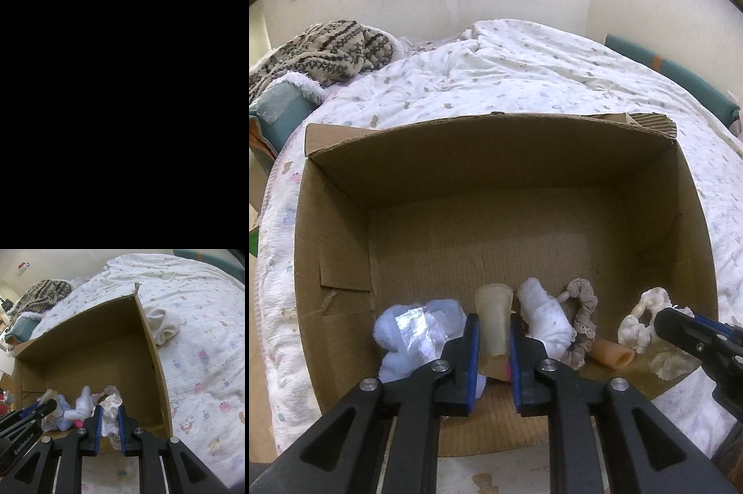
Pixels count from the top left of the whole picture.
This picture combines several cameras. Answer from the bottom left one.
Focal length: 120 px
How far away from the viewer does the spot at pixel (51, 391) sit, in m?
It's 0.168 meters away.

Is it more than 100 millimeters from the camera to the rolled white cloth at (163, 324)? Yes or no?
Yes

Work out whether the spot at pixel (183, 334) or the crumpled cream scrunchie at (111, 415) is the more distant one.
The spot at pixel (183, 334) lies farther out.

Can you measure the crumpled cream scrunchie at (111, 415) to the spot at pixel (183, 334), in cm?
24.2 centimeters

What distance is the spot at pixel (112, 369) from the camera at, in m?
Its depth is about 0.226 meters.

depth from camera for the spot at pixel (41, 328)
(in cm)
It's about 44.6 centimeters away.

